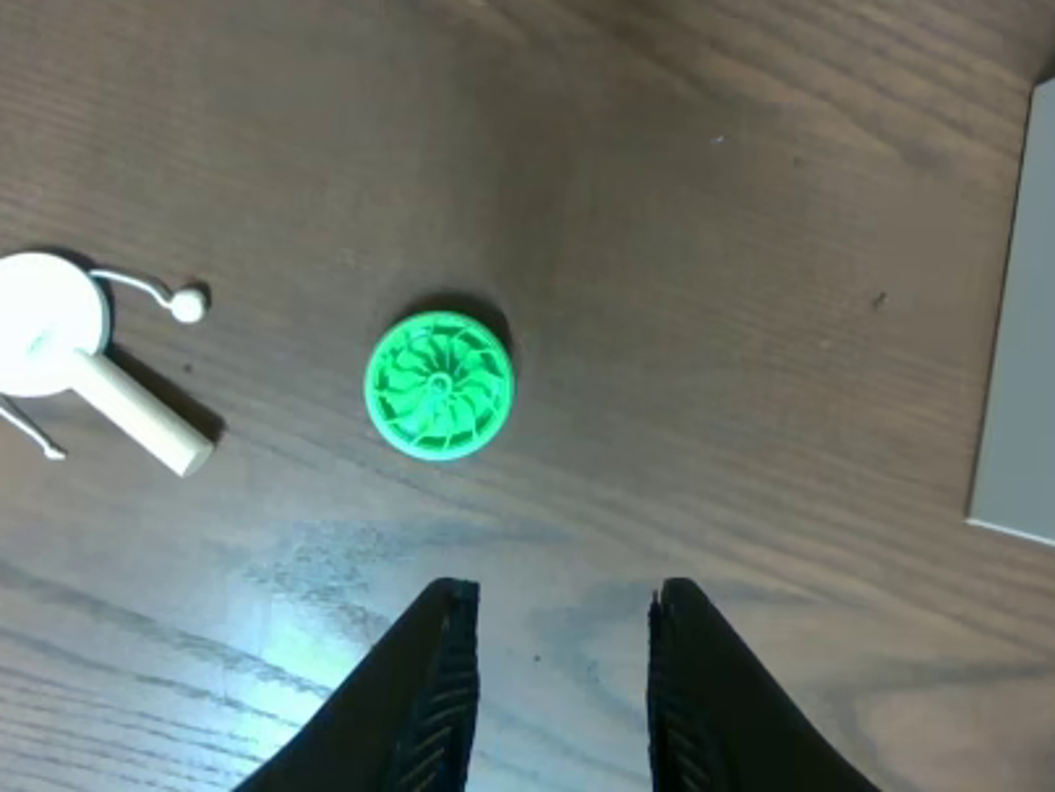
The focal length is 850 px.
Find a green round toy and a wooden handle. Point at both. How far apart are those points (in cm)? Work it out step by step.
Green round toy: pixel (442, 372), depth ≈ 29.7 cm
Wooden handle: pixel (110, 390), depth ≈ 29.3 cm
Difference across the image ≈ 11.5 cm
Depth difference = 29.7 − 29.3 = 0.4 cm
Total distance = √(difference across the image² + depth difference²) = √(11.5² + 0.4²) = 11.5 cm
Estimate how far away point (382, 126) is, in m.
0.325
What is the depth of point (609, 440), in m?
0.328
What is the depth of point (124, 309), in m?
0.310
